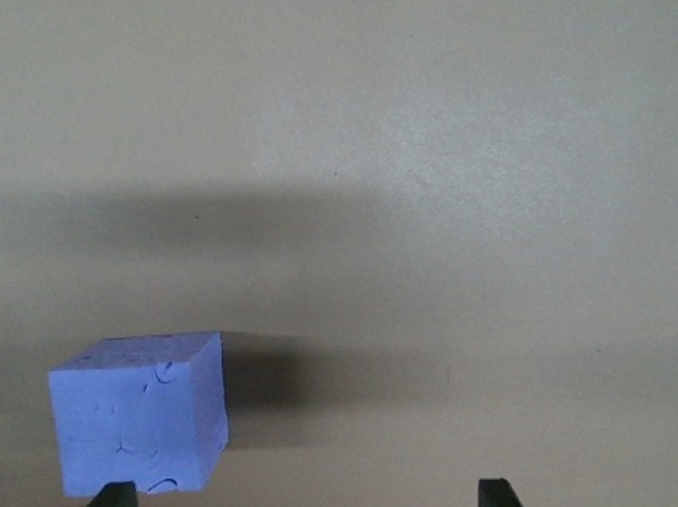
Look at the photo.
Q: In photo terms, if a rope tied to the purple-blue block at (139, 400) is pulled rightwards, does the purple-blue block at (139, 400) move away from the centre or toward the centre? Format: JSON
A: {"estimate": "toward the centre"}
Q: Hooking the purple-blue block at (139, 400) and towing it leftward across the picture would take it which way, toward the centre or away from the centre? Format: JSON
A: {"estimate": "away from the centre"}
